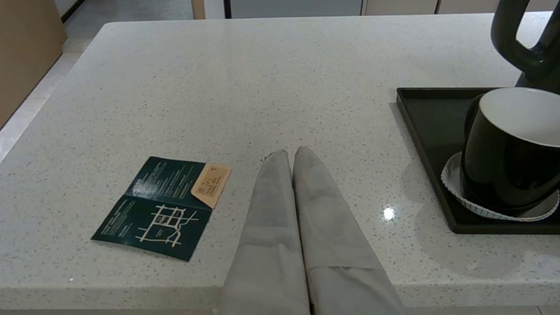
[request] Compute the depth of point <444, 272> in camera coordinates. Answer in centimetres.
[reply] 34.0 centimetres
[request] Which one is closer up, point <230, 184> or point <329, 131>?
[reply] point <230, 184>
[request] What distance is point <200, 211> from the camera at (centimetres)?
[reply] 38.0 centimetres
